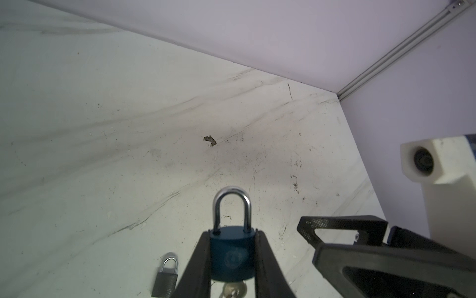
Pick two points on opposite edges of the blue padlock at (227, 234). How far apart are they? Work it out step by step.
Actual size ≈ 2.4 cm
Endpoints: (210, 234), (254, 234)
Size in pixels = 254 - 210 = 44 px
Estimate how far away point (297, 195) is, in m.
0.44
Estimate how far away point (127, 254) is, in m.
0.26
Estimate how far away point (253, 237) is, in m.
0.09
